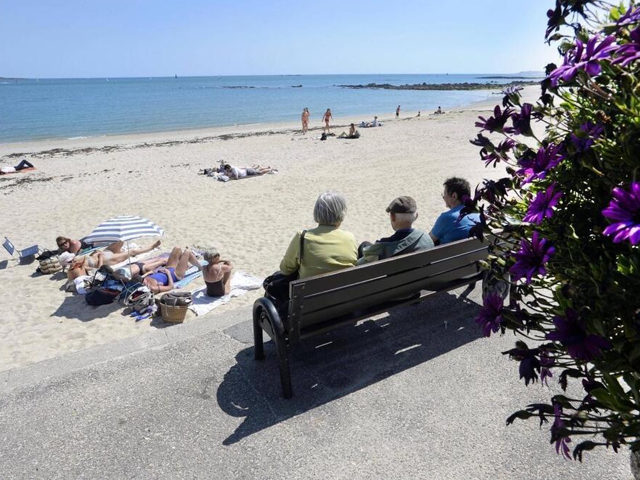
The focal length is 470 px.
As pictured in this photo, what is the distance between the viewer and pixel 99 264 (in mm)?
6952

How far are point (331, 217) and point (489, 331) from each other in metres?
2.24

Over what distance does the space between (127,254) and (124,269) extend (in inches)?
55.6

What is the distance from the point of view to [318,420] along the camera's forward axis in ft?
9.99

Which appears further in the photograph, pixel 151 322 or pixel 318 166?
pixel 318 166

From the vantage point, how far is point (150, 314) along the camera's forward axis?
18.0 ft

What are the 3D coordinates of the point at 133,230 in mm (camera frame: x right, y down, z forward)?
(-2496, -122, 6375)

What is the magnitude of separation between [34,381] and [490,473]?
326cm

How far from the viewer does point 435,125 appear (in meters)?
27.2

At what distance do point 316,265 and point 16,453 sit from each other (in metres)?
2.25

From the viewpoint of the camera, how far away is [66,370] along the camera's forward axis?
3.73m

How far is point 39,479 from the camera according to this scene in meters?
2.70

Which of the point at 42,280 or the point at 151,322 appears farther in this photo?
the point at 42,280

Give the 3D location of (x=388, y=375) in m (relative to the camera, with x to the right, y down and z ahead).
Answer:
(0.51, 1.01, 3.47)

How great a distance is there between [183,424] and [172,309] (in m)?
2.27

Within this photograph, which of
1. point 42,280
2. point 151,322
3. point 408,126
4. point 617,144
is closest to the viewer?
point 617,144

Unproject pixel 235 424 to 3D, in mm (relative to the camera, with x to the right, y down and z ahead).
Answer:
(-543, 1189, 3036)

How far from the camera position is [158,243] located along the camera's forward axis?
7745 millimetres

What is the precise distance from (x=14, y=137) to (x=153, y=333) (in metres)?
31.6

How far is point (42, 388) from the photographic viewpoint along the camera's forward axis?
3507 millimetres

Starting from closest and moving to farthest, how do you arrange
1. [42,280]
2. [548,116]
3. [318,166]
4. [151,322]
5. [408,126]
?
1. [548,116]
2. [151,322]
3. [42,280]
4. [318,166]
5. [408,126]

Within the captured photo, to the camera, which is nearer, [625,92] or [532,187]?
[625,92]

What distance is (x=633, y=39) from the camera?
114 cm
